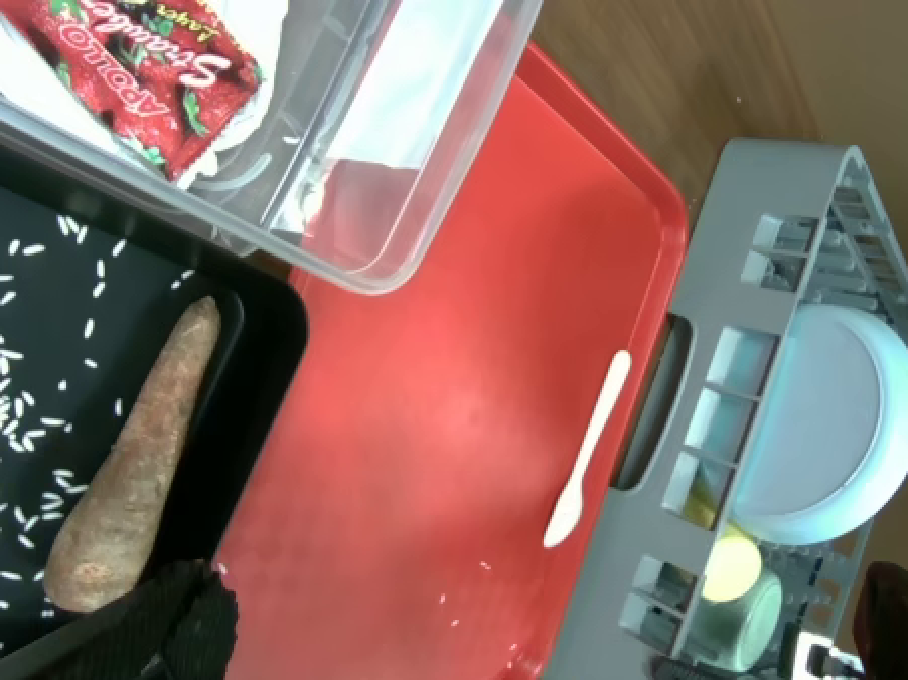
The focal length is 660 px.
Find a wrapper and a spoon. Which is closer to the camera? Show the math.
Wrapper: at (141, 69), depth: about 21.4 cm
Spoon: at (584, 451), depth: about 48.9 cm
Compare the depths: 21.4 < 48.9
Closer: wrapper
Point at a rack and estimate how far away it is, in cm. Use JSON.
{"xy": [786, 222], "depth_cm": 50.0}
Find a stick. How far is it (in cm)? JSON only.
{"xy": [137, 463], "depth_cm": 24.6}
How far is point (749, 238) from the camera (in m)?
0.508
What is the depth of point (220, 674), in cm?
9.4
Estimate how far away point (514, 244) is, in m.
0.394
